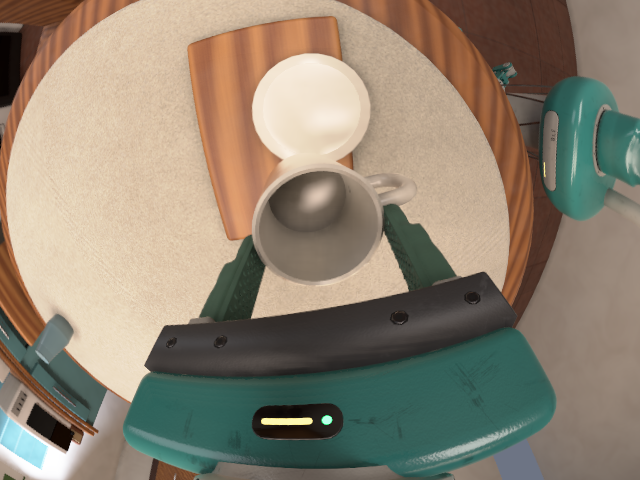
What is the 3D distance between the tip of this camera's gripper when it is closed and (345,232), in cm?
3.7

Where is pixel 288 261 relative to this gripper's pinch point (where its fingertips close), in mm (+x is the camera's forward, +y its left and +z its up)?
(7, 22, -19)

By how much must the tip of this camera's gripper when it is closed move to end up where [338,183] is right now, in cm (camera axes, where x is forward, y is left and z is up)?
(4.3, -1.4, 4.2)

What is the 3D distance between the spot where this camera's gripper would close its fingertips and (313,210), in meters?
0.054

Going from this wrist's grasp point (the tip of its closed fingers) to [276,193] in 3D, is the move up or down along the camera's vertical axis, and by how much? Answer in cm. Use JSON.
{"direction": "up", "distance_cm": 3.3}

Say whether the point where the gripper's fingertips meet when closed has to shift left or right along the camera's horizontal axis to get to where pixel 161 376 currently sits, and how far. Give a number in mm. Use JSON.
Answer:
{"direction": "left", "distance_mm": 48}

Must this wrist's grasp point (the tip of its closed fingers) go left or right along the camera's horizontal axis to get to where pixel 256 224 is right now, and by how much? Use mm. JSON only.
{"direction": "left", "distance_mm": 35}

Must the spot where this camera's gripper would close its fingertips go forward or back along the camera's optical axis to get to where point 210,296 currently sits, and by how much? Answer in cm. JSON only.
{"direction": "back", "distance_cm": 4.8}

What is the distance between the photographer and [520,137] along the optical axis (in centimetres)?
33.2

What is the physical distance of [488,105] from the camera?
0.299 m

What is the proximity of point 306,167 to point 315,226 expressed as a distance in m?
0.095

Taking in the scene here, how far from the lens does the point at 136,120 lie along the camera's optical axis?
0.261 meters

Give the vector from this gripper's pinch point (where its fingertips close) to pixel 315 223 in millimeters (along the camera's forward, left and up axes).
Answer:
(56, 5, 10)

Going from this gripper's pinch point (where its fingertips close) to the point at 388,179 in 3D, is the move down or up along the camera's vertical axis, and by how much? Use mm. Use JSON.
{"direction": "up", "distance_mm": 41}

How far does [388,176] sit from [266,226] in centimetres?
9.6

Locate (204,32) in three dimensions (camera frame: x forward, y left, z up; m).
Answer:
(0.217, 0.155, 0.279)

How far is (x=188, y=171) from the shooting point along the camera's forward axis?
0.311 m

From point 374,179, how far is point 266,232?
0.295 feet

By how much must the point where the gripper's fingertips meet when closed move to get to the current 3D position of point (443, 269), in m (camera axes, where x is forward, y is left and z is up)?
(-0.069, -0.045, -0.016)

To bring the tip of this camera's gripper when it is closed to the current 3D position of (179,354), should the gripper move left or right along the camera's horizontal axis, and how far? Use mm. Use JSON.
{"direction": "left", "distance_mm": 44}
